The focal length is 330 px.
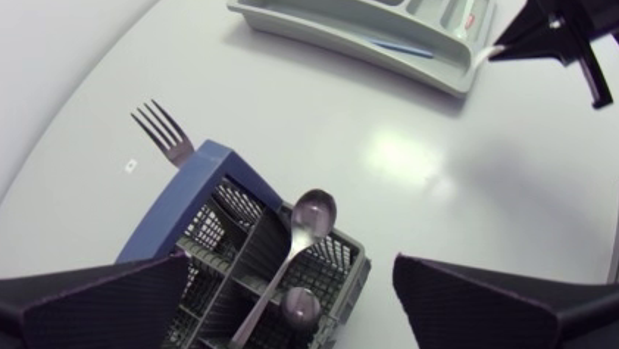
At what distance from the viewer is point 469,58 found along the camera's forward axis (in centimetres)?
38.0

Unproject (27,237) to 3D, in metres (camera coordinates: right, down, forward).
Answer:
(-0.449, 0.100, 0.385)

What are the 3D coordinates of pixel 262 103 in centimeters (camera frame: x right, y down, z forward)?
(-6.0, -9.1, 42.1)

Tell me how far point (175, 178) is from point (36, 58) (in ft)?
1.780

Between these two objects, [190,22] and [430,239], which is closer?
[430,239]

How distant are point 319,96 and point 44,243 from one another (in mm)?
457

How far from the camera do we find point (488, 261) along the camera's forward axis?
11.89 inches

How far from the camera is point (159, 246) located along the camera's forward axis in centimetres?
12.4

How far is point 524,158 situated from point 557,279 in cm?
14.8

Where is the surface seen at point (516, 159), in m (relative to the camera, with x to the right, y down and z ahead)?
(0.248, -0.018, 0.344)

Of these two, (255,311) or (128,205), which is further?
(128,205)

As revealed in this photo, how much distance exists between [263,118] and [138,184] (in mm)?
186

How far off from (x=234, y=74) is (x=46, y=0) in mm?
384

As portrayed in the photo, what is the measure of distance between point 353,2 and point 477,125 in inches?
9.38

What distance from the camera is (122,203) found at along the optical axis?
386 millimetres

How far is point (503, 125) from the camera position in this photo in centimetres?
36.4

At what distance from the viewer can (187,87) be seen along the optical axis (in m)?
0.455

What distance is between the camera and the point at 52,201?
0.406 metres

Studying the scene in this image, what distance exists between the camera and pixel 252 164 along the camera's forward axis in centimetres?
38.5

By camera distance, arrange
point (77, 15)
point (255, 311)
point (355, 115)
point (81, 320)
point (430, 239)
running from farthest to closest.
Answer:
point (77, 15) → point (355, 115) → point (430, 239) → point (255, 311) → point (81, 320)

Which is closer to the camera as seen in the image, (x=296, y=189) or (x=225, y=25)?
(x=296, y=189)

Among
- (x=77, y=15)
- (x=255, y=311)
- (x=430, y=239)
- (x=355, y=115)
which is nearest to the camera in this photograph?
(x=255, y=311)

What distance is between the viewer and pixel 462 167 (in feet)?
1.146
